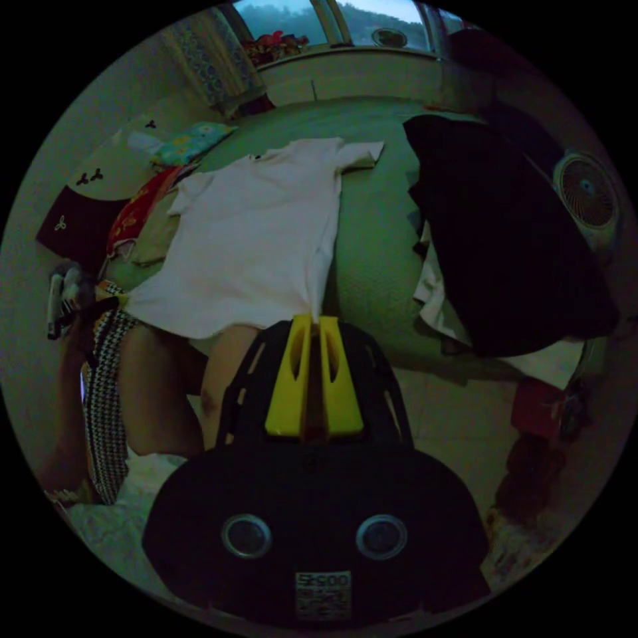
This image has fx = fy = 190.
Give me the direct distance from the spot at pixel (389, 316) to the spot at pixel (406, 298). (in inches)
2.0 in

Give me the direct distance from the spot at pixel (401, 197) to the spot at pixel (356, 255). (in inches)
8.8 in

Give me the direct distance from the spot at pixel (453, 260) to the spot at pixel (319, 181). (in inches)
17.5 in

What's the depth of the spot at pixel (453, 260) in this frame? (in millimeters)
Looks like 262 mm.

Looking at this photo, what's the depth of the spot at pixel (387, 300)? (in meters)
About 0.367 m from the camera.

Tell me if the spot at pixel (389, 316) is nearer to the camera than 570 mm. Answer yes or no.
Yes.

